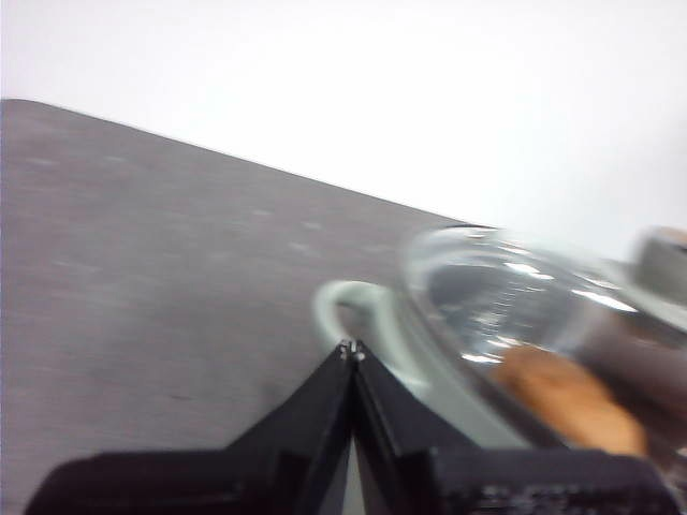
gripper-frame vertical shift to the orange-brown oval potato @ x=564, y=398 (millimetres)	down 104
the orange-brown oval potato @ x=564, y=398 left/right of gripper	right
